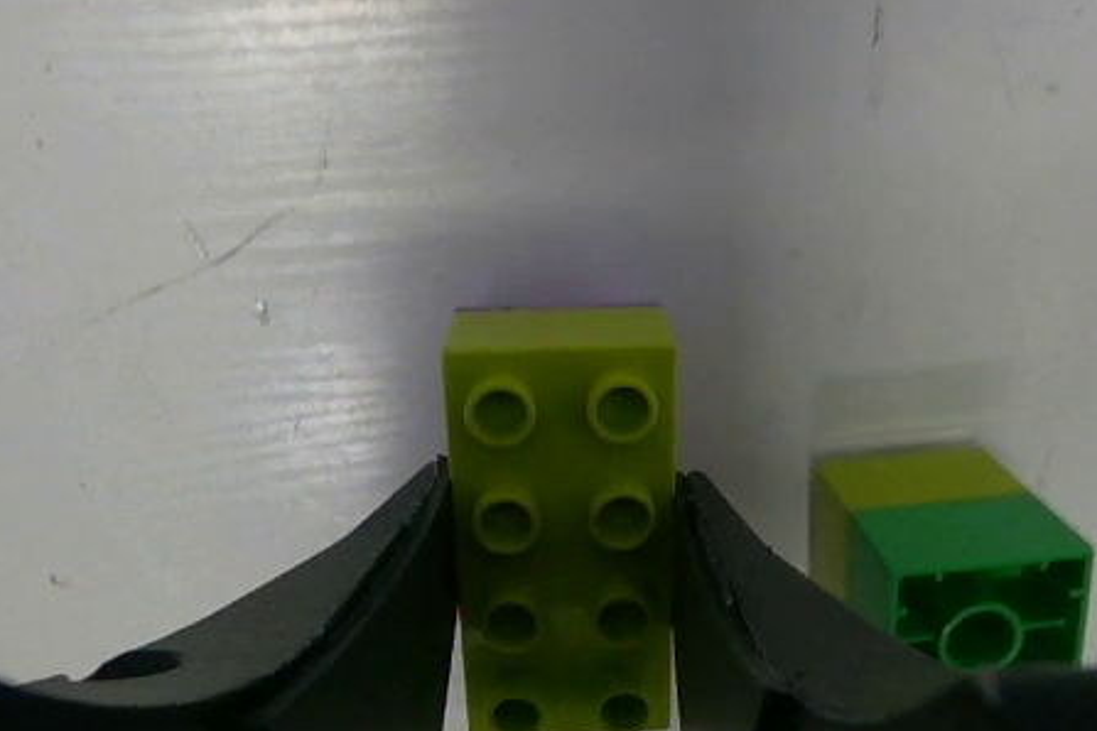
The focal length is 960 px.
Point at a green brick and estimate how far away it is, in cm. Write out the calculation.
Position in the image: (977, 585)
Endpoints: (847, 581), (1088, 581)
Size in the image = 1088 − 847 = 241 px
Real size ≈ 3.6 cm
Depth = focal length × real size / size in the image = 960 × 3.6 / 241 = 14.3 cm
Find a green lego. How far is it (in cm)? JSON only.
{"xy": [555, 391], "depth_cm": 13.4}
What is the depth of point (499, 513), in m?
0.140
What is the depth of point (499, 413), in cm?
13.4
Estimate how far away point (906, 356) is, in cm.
17.4
